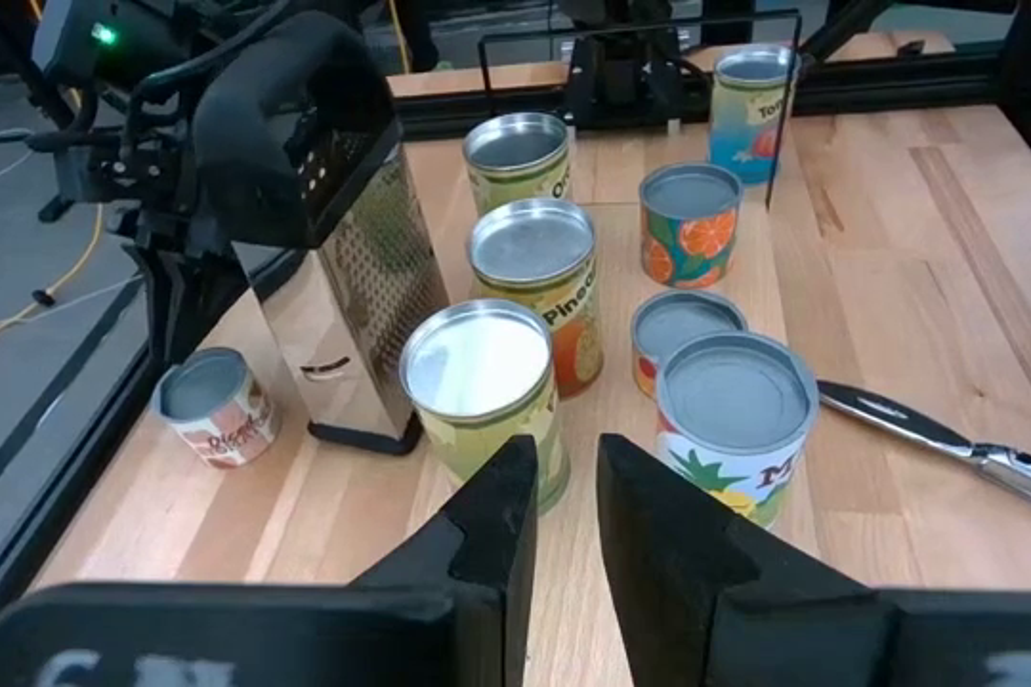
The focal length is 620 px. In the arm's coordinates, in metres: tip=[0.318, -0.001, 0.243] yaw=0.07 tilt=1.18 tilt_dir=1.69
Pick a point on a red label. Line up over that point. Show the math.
Red label: pixel (205, 405)
Spot straight below the gripper: below the image
Gap right in the image ≈ -0.234 m
Gap up in the image ≈ 0.205 m
Image right, in the arm's axes = (cos(yaw), sin(yaw)) = (cos(0.07), sin(0.07)) = (0.998, 0.070)
Image up, in the arm's axes = (-sin(yaw), cos(yaw)) = (-0.070, 0.998)
Move = gap right × image right + gap up × image up = -0.234 × (0.998, 0.070) + 0.205 × (-0.070, 0.998) = (-0.248, 0.188) m
New position = tip + move = (0.318, -0.001) + (-0.248, 0.188) = (0.070, 0.187) m
Distance to move = √((-0.248)² + 0.188²) = 0.311 m
Lined up already (within 0.02 m)? 0.311 ≥ 0.02, so no
